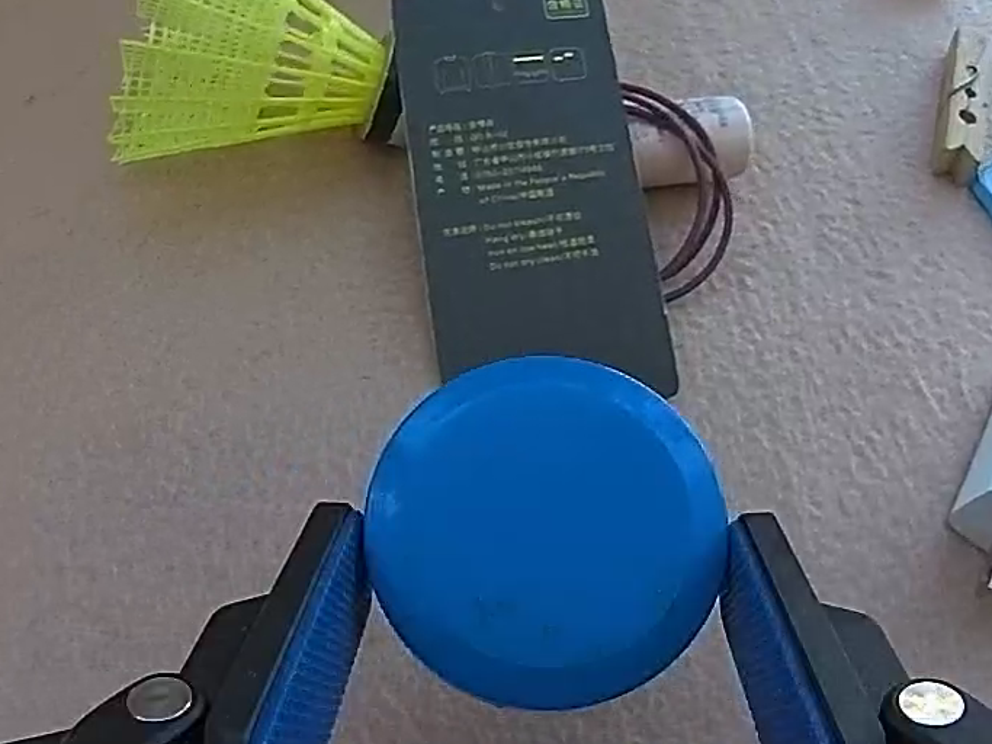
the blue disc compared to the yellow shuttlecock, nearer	the blue disc
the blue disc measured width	4.7 cm
